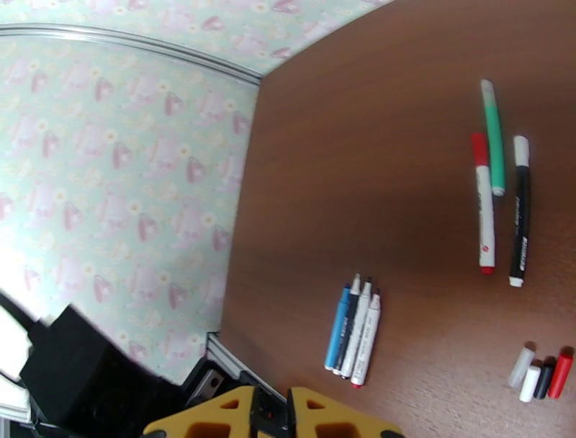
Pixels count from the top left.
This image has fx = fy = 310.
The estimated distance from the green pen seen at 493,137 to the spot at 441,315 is 8 in.
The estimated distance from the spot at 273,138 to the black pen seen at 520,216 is 21 in.
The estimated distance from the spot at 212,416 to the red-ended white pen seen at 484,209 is 11 in.
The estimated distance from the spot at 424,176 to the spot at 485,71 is 6 in.
